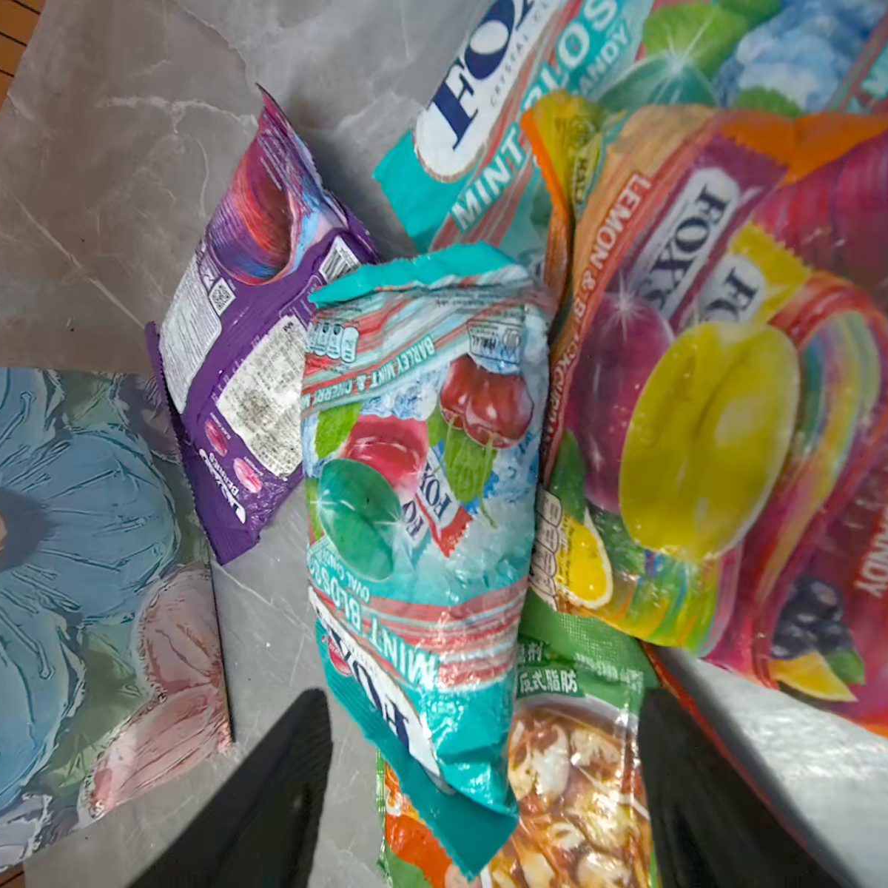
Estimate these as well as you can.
If I want a cropped picture showing the purple packet at (285, 238) without the green packet at (581, 840), should I cut from the right or left side?
Answer:
Right
In this photo, which way should my eyes move to go from the purple packet at (285, 238) to the green packet at (581, 840), left or right?
Answer:
Right
